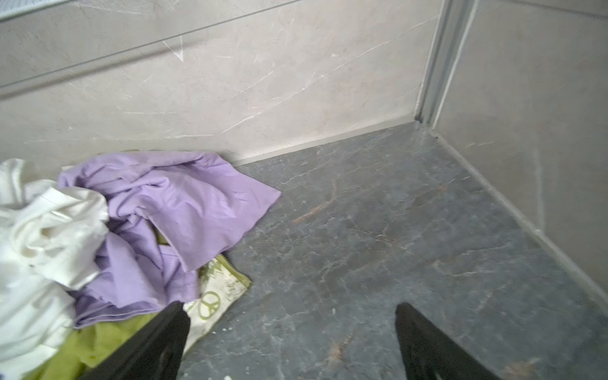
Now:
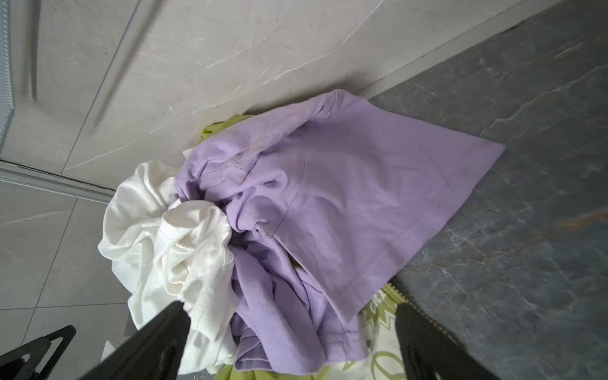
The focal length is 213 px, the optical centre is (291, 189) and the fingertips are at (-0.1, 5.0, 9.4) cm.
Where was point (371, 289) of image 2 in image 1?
[209, 257]
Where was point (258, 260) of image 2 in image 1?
[126, 243]
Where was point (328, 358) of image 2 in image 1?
[168, 302]
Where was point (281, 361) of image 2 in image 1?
[130, 295]
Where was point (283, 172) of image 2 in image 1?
[167, 179]
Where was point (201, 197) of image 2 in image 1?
[89, 188]
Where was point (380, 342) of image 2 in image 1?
[208, 286]
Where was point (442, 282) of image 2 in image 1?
[248, 252]
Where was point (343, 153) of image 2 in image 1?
[209, 184]
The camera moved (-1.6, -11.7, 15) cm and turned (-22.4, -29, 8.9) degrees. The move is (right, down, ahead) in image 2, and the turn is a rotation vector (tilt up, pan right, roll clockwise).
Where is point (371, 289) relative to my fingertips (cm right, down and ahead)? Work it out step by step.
Match in image 1: (209, 257)
Lens distortion: small
Corrected for the turn = (209, 257) rotated by (22.4, 29, -8.9) degrees = (327, 171)
Disparity in y = 171 - 289 = -118 px
Pixels from centre = 171 - 189 = -18 px
Depth = (focal length * move down - pixels from centre * move ahead) / disparity = (213 * (-11.7) - (-18) * 15) / (-118) = (-2492.1 - (-270)) / (-118) = -2222.1 / (-118) = 18.8 cm
Right of the camera: about 7.1 cm
Down from the camera: about 8.2 cm
From the fingertips = (right, down, depth) - fingertips = (7.1, 8.2, 18.8) - (-0.1, 5.0, 9.4) = (7.2, 3.2, 9.4) cm
Between the fingers? no
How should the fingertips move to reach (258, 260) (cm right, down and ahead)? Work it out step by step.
Match in image 1: (126, 243)
Lens distortion: small
Corrected for the turn = (126, 243) rotated by (22.4, 29, -8.9) degrees = (263, 167)
Disparity in y = 167 - 260 = -93 px
Pixels from centre = 167 - 189 = -22 px
Depth = (focal length * move down - pixels from centre * move ahead) / disparity = (213 * (-11.7) - (-22) * 15) / (-93) = (-2492.1 - (-330)) / (-93) = -2162.1 / (-93) = 23.2 cm
Right of the camera: about -3.6 cm
Down from the camera: about 7.2 cm
From the fingertips = (right, down, depth) - fingertips = (-3.6, 7.2, 23.2) - (-0.1, 5.0, 9.4) = (-3.5, 2.2, 13.8) cm
Between the fingers? no
